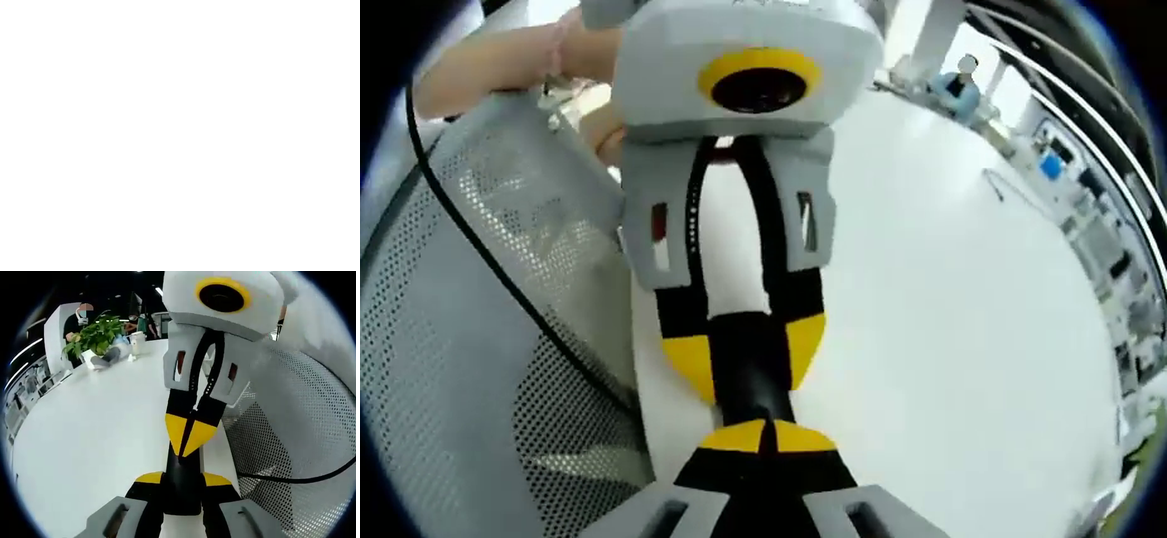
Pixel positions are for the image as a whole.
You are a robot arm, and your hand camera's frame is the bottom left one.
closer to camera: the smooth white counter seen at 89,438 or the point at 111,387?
The smooth white counter seen at 89,438.
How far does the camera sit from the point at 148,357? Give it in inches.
19.9 in.
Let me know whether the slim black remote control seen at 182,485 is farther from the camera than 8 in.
No.
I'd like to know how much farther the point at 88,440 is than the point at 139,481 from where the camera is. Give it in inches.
2.8 in.
